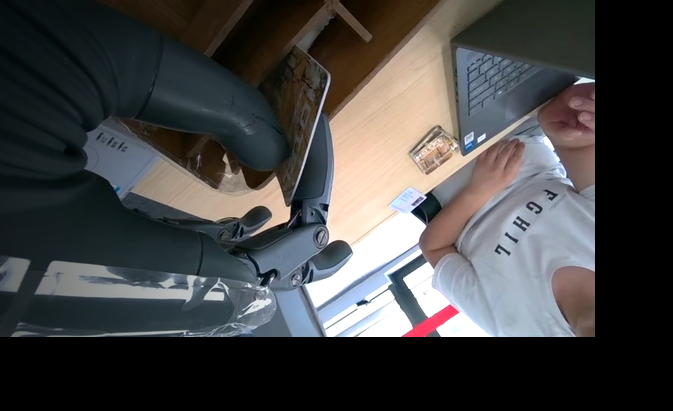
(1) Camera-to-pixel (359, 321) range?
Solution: 3.34 metres
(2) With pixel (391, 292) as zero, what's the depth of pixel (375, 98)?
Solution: -2.86 metres
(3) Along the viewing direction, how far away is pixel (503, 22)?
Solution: 0.28 metres
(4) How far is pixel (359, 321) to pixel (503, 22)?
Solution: 3.59 metres
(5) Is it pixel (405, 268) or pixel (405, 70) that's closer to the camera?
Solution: pixel (405, 70)
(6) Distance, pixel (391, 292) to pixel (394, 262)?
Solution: 0.38 metres
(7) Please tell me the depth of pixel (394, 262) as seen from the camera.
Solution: 3.09 metres
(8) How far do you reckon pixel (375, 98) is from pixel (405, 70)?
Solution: 0.04 metres
